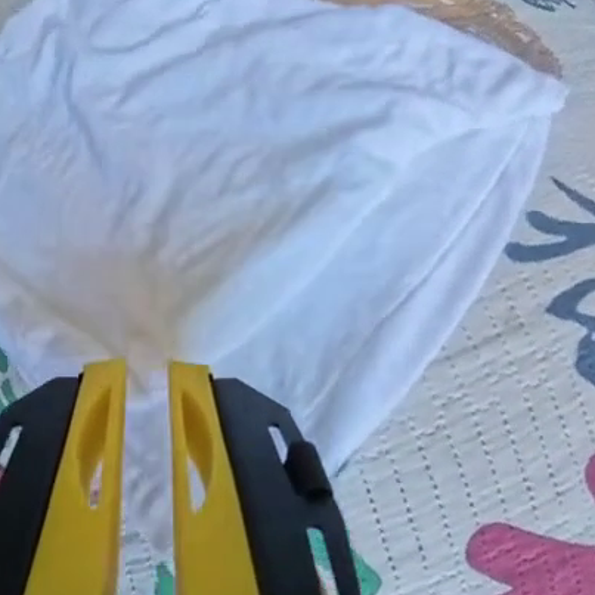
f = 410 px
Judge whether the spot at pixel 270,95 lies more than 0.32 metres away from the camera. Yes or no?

no

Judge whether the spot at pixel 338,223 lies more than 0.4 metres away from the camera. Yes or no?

no

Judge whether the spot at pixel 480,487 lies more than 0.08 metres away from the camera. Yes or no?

yes

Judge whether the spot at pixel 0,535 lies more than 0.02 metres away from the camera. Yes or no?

yes

